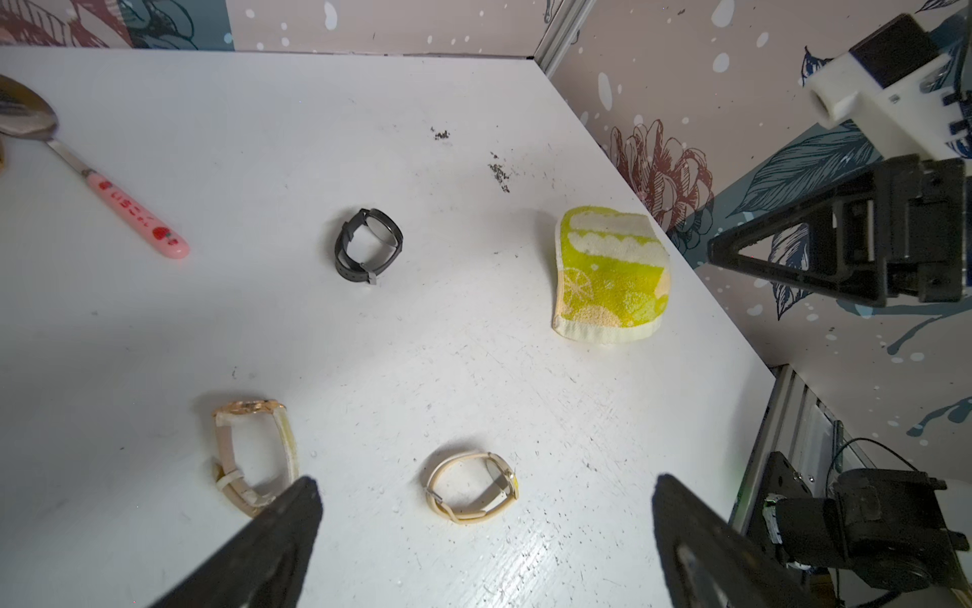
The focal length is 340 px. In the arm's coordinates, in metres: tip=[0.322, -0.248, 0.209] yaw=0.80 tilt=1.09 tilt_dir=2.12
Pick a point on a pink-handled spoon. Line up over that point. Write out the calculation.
Pink-handled spoon: at (105, 194)
Spot straight below the gripper: (363, 514)
Gap right in the picture: about -0.219 m
Gap up in the picture: about 0.183 m
Picture right, in the arm's axes = (cos(yaw), sin(yaw)) = (cos(0.80), sin(0.80)) = (0.697, 0.717)
Picture up, in the arm's axes = (-sin(yaw), cos(yaw)) = (-0.717, 0.697)
Move = gap right * picture right + gap up * picture up = -0.219 * (0.697, 0.717) + 0.183 * (-0.717, 0.697) = (-0.284, -0.029) m
Goal = tip + move = (0.322, -0.248) + (-0.284, -0.029) = (0.038, -0.277) m
Distance to move = sqrt((-0.284)^2 + (-0.029)^2) = 0.285 m
Already lined up (within 0.02 m)? 0.285 >= 0.02, so no
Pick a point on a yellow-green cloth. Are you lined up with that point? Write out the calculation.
Yellow-green cloth: at (610, 274)
Spot straight below the gripper: (363, 514)
Gap right in the picture: about 0.213 m
Gap up in the picture: about 0.215 m
Picture right, in the arm's axes = (cos(yaw), sin(yaw)) = (cos(0.80), sin(0.80)) = (0.697, 0.717)
Picture up, in the arm's axes = (-sin(yaw), cos(yaw)) = (-0.717, 0.697)
Move = gap right * picture right + gap up * picture up = 0.213 * (0.697, 0.717) + 0.215 * (-0.717, 0.697) = (-0.006, 0.303) m
Goal = tip + move = (0.322, -0.248) + (-0.006, 0.303) = (0.316, 0.055) m
Distance to move = sqrt((-0.006)^2 + 0.303^2) = 0.303 m
Lined up (within 0.02 m)? 0.303 >= 0.02, so no
